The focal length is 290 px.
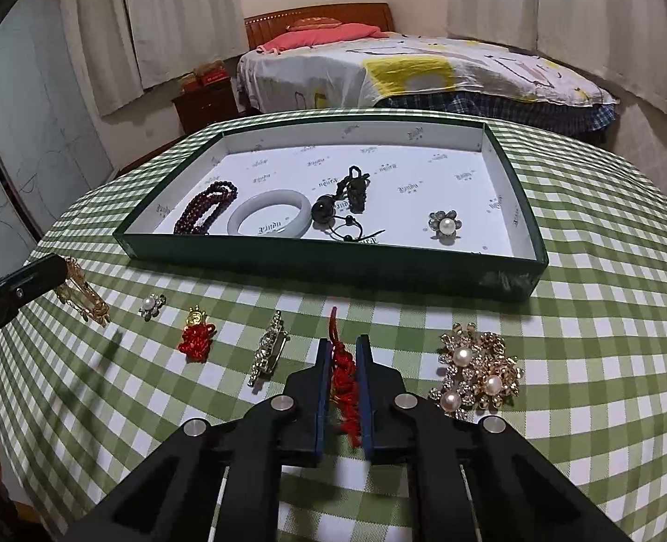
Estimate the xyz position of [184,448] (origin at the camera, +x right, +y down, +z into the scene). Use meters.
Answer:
(-0.039, 0.045, 0.055)

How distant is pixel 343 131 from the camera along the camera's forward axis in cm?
30.2

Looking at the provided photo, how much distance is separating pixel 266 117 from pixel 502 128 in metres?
0.455

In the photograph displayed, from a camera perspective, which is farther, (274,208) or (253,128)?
(253,128)

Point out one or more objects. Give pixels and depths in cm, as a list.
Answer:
- green tray [517,225]: 16.2 cm
- silver brooch [269,349]: 13.9 cm
- red knot charm [344,379]: 11.4 cm

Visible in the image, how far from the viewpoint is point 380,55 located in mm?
513

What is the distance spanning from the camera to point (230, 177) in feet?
0.993

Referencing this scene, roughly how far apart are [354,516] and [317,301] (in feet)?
0.391

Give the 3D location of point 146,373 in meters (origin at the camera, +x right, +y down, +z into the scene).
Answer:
(-0.122, 0.066, 0.147)

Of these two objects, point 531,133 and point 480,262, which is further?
point 531,133

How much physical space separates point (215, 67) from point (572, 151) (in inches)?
90.28

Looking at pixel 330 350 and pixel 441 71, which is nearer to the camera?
pixel 330 350

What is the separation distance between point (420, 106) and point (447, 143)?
1.074 ft

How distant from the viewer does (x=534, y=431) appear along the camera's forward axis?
0.094 meters

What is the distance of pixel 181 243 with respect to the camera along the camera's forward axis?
182 mm

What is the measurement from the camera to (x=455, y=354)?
0.120m

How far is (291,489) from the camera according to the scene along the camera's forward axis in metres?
0.099

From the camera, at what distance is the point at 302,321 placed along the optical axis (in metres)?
0.160
